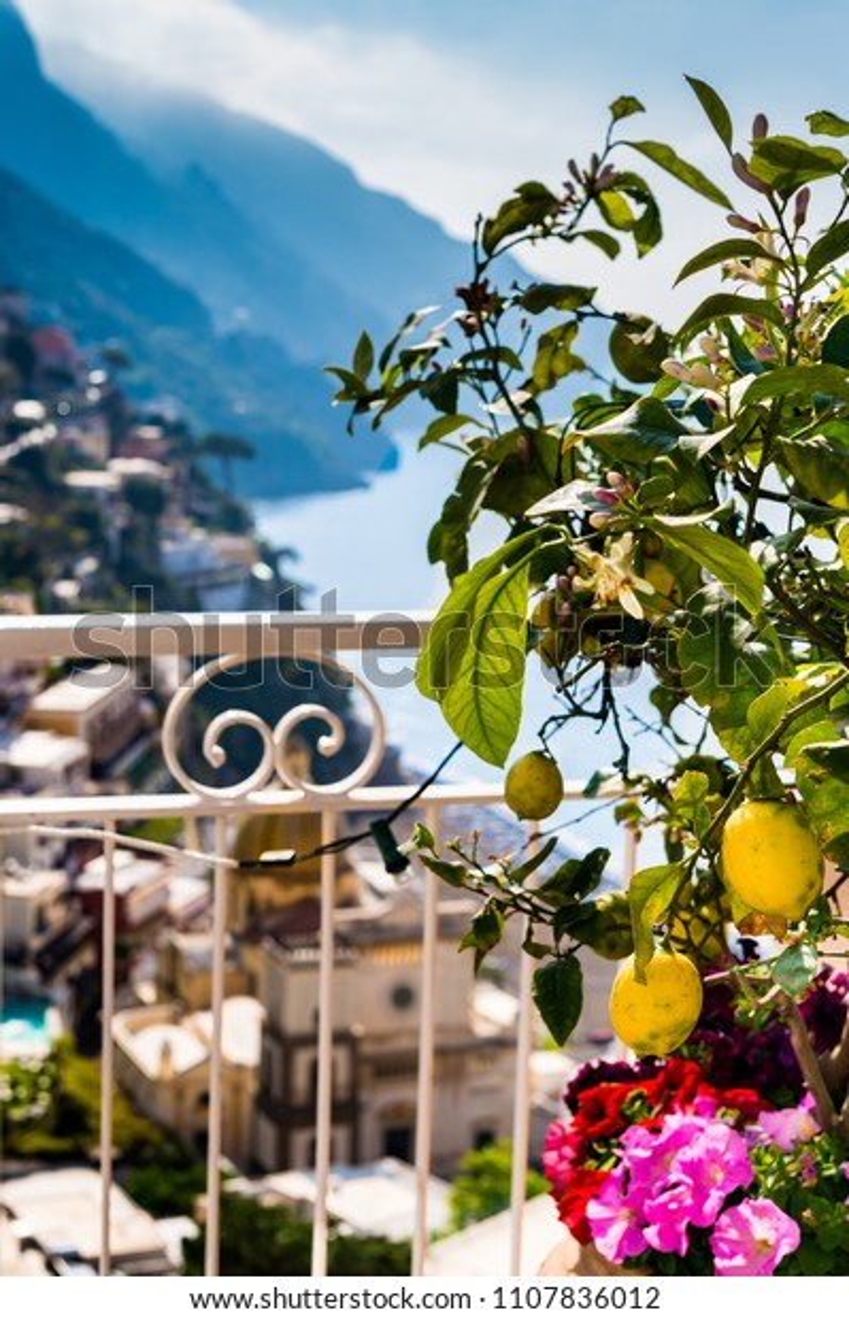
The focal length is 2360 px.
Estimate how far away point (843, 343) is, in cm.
175.3
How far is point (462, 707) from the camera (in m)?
1.753
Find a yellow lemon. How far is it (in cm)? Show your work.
Location: (773, 860)
Edges: (745, 803), (801, 917)
Size in the image = √((801 − 745)² + (917 − 803)²) = 127 px
Real size ≈ 9.3 cm
Distance from the camera = focal length × real size / size in the image = 2360 × 9.3 / 127 = 172.8 cm
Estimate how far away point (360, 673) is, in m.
1.918
